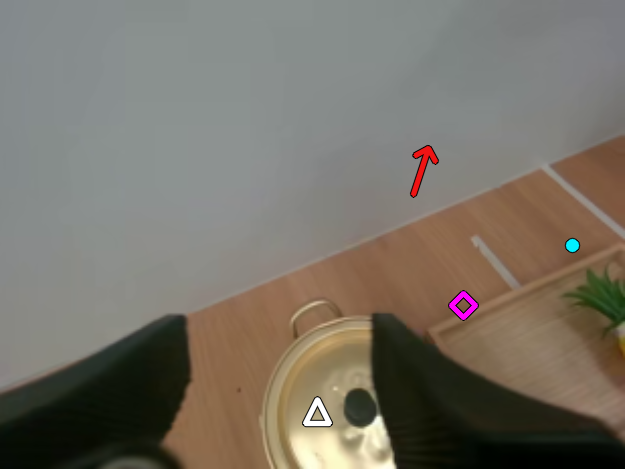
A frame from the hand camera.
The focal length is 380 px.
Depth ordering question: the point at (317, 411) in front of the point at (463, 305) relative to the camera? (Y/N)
Y
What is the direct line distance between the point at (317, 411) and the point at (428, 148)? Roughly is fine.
291 mm
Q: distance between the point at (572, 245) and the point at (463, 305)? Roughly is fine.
168 mm
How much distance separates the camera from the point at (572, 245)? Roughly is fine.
477 mm
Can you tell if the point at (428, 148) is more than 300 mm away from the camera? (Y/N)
Y
